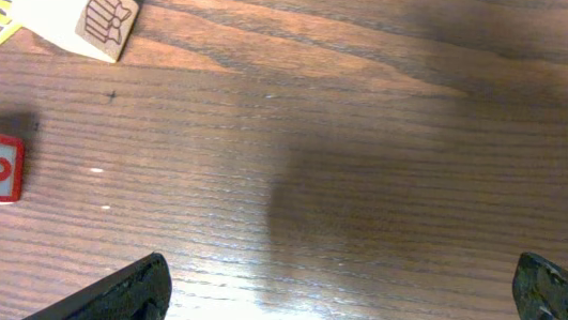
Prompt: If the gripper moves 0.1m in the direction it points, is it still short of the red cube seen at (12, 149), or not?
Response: No.

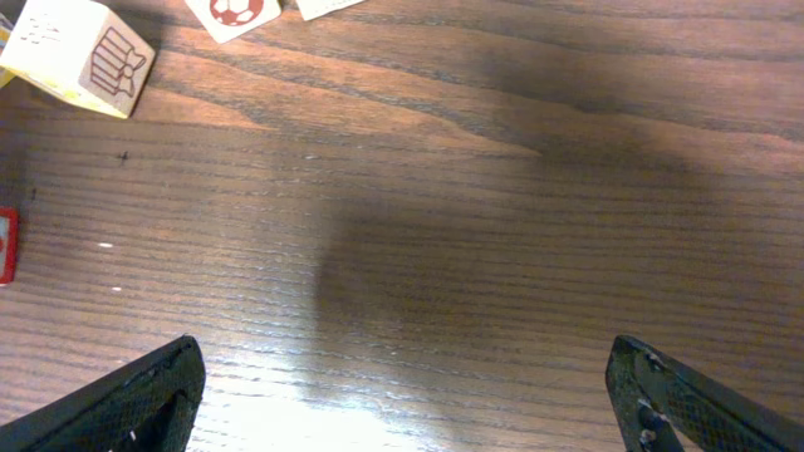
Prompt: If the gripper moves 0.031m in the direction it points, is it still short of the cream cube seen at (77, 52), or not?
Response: Yes.

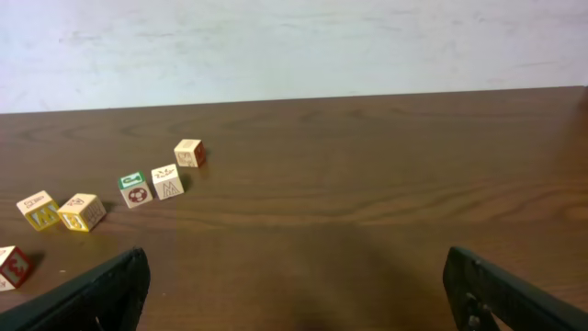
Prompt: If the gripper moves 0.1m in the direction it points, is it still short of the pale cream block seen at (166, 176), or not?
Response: Yes.

